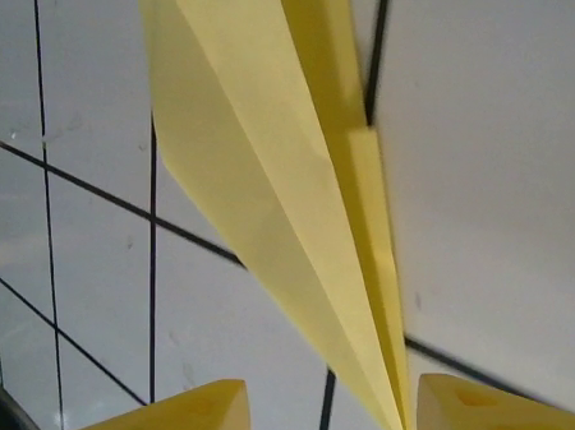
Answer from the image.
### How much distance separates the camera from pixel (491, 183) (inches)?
That's 4.6 inches.

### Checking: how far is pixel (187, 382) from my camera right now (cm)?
Approximately 22.4 centimeters.

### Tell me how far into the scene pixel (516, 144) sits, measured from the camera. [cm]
11.2 centimeters or so.

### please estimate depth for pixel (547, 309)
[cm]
Roughly 11.3 centimeters.

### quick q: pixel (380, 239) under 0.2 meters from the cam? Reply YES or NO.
YES

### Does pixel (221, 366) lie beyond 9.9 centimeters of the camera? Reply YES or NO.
YES

